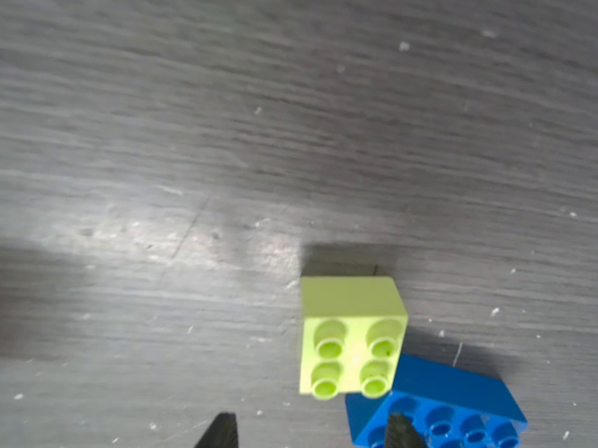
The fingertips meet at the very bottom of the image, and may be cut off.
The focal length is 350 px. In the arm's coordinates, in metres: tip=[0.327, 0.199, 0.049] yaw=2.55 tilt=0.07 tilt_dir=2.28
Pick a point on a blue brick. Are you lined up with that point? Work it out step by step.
Blue brick: pixel (463, 411)
Spot straight below the gripper: (318, 380)
Error right in the image ≈ 0.055 m
Error up in the image ≈ -0.027 m
Image right, in the arm's axes = (cos(yaw), sin(yaw)) = (cos(2.55), sin(2.55)) = (-0.830, 0.558)
Image up, in the arm's axes = (-sin(yaw), cos(yaw)) = (-0.558, -0.830)
Move = error right × image right + error up × image up = 0.055 × (-0.830, 0.558) + (-0.027) × (-0.558, -0.830) = (-0.031, 0.053) m
Target = tip + move = (0.327, 0.199) + (-0.031, 0.053) = (0.296, 0.252) m
Distance to move = √((-0.031)² + 0.053²) = 0.061 m
Lined up (within 0.02 m)? 0.061 ≥ 0.02, so no
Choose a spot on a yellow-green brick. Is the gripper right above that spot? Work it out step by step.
Yellow-green brick: pixel (353, 308)
Spot straight below the gripper: (318, 380)
Error right in the image ≈ 0.011 m
Error up in the image ≈ 0.019 m
Image right, in the arm's axes = (cos(yaw), sin(yaw)) = (cos(2.55), sin(2.55)) = (-0.830, 0.558)
Image up, in the arm's axes = (-sin(yaw), cos(yaw)) = (-0.558, -0.830)
Move = error right × image right + error up × image up = 0.011 × (-0.830, 0.558) + 0.019 × (-0.558, -0.830) = (-0.020, -0.010) m
Target = tip + move = (0.327, 0.199) + (-0.020, -0.010) = (0.307, 0.189) m
Distance to move = √((-0.020)² + (-0.010)²) = 0.022 m
Lined up (within 0.02 m)? 0.022 ≥ 0.02, so no
